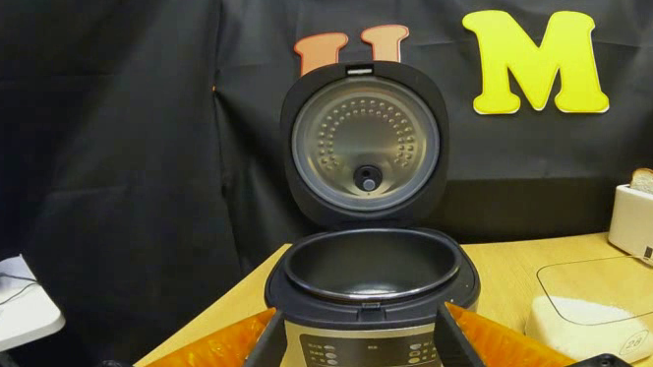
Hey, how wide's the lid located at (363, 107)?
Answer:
0.209 m
